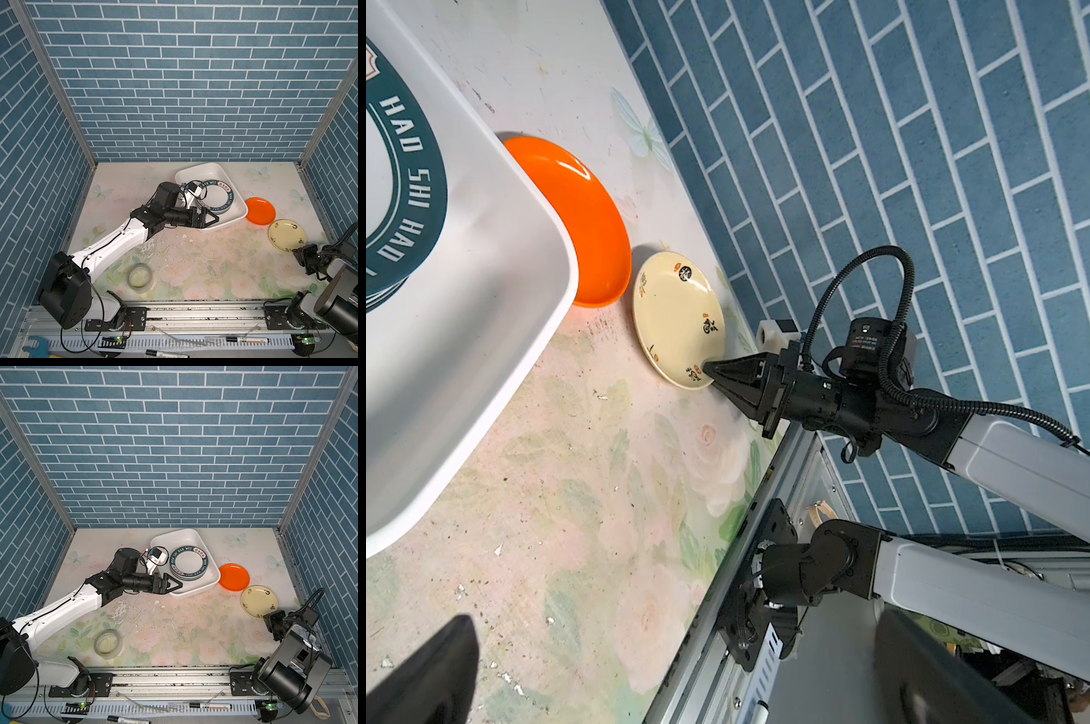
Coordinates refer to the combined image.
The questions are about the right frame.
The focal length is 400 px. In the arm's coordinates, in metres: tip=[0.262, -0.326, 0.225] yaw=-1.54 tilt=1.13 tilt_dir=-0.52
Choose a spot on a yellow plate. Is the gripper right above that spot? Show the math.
Yellow plate: pixel (675, 313)
Going straight down, the gripper lands at: (380, 608)
Gap right in the picture ≈ 0.228 m
Gap up in the picture ≈ 0.289 m
Picture right, in the arm's axes = (cos(yaw), sin(yaw)) = (cos(-1.54), sin(-1.54)) = (0.031, -1.000)
Picture up, in the arm's axes = (-sin(yaw), cos(yaw)) = (1.000, 0.031)
Move = gap right × picture right + gap up × picture up = 0.228 × (0.031, -1.000) + 0.289 × (1.000, 0.031) = (0.296, -0.219) m
Goal = tip + move = (0.262, -0.326) + (0.296, -0.219) = (0.558, -0.545) m
Distance to move = √(0.296² + (-0.219)²) = 0.368 m
Lined up (within 0.02 m)? 0.368 ≥ 0.02, so no
